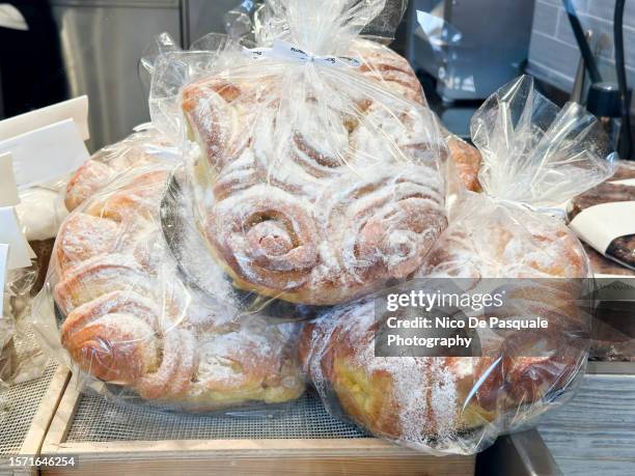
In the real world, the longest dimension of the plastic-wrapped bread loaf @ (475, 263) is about 32.3 centimeters.
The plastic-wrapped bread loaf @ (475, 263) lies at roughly 91.9 centimeters from the camera.
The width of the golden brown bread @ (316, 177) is 21.9 centimeters.
